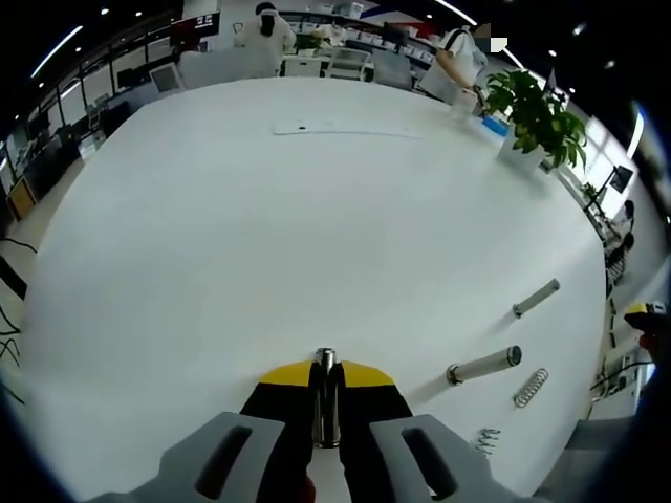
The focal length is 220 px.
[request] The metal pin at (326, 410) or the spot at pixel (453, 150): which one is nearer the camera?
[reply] metal pin at (326, 410)
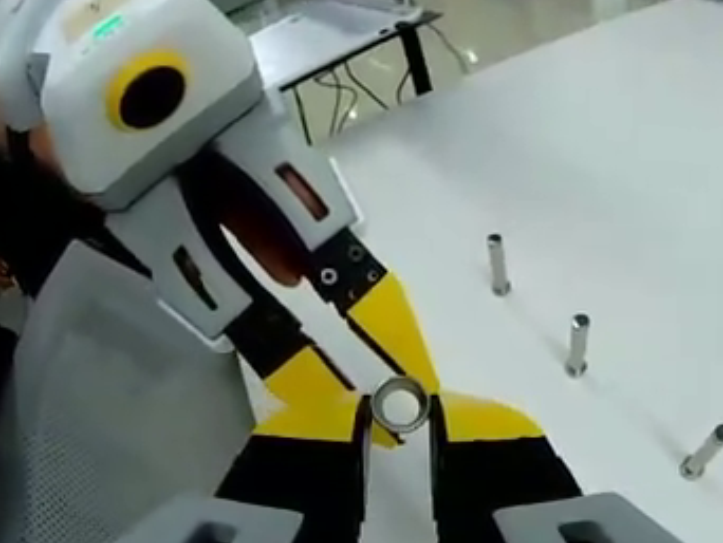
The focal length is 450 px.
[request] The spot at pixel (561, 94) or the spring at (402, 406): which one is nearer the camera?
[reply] spring at (402, 406)
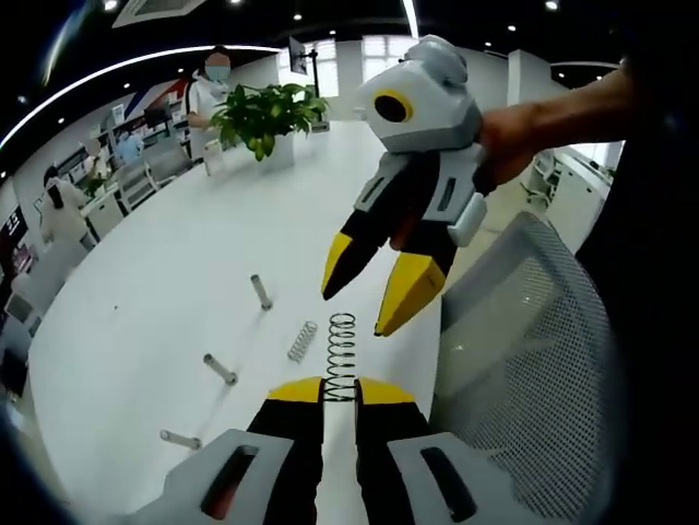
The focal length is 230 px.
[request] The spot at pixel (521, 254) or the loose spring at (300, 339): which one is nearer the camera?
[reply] spot at pixel (521, 254)
